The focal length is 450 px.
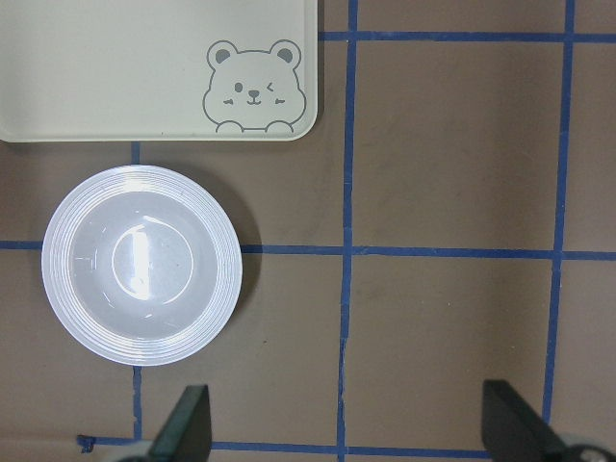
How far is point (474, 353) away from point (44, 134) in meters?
0.56

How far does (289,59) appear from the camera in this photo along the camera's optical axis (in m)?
0.50

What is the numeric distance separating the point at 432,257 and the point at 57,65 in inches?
18.81

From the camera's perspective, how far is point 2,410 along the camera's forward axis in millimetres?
541

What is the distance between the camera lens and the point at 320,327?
1.713 ft

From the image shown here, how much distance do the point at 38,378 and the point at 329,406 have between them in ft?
1.16

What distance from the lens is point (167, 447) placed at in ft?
0.36

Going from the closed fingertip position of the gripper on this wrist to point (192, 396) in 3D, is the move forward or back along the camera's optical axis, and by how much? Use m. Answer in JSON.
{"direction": "back", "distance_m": 0.023}

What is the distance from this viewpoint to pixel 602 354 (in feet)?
1.69

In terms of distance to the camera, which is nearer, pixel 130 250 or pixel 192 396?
pixel 192 396

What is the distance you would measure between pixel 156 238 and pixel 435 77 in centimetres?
36.3

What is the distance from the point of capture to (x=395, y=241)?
512 millimetres

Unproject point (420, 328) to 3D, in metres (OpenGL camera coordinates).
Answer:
(0.127, -0.113, -0.518)

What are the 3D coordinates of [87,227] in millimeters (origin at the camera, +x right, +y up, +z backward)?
(-247, 4, -496)

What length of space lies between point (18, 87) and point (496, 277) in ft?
1.92

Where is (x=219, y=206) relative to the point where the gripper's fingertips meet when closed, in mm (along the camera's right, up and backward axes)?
(-108, 84, -320)

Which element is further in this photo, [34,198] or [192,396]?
[34,198]

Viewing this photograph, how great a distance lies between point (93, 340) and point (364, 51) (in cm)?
44.1

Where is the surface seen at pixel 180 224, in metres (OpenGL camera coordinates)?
(-0.146, 0.007, -0.506)

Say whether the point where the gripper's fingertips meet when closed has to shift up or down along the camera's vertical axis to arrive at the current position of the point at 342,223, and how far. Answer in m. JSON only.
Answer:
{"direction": "up", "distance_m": 0.066}

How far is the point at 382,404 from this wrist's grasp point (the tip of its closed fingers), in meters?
0.40

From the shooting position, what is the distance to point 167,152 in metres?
0.51

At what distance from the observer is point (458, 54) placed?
0.49 metres

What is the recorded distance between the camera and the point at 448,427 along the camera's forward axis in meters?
0.53
